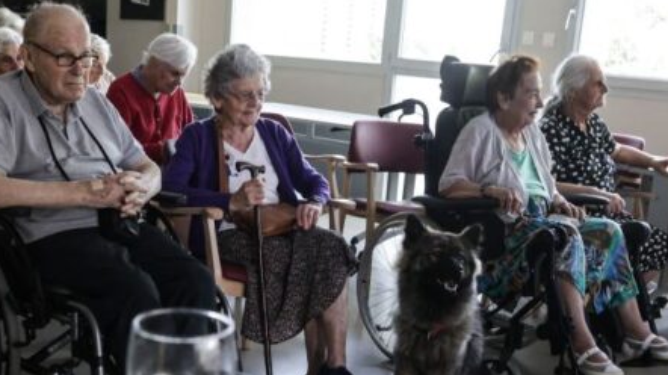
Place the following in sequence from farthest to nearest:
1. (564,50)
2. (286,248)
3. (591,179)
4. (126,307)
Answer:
1. (564,50)
2. (591,179)
3. (286,248)
4. (126,307)

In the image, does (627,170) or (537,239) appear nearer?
(537,239)

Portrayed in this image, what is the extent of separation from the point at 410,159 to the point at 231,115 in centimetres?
160

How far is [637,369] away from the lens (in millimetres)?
3407

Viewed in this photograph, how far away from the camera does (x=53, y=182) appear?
2173mm

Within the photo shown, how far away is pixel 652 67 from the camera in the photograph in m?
5.91

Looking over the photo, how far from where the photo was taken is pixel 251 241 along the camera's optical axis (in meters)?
2.63

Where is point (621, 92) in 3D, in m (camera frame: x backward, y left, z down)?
(-5.97, -2.03, -0.67)

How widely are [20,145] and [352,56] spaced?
5682mm

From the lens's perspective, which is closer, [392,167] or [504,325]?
[504,325]

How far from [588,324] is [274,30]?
557cm

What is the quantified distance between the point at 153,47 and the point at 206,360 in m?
2.85

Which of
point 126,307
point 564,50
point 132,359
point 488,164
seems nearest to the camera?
point 132,359

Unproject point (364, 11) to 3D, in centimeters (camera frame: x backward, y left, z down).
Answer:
(-759, -28, -165)

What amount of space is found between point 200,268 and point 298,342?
47.3 inches

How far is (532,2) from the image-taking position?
6336mm

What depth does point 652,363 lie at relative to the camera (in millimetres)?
3462

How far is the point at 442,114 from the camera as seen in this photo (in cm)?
330

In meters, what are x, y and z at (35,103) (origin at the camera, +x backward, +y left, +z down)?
(-2.22, 0.86, -0.24)

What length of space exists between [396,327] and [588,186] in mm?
1595

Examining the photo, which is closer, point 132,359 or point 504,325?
point 132,359

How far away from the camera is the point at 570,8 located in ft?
20.0

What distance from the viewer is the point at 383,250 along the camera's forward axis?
3952 mm
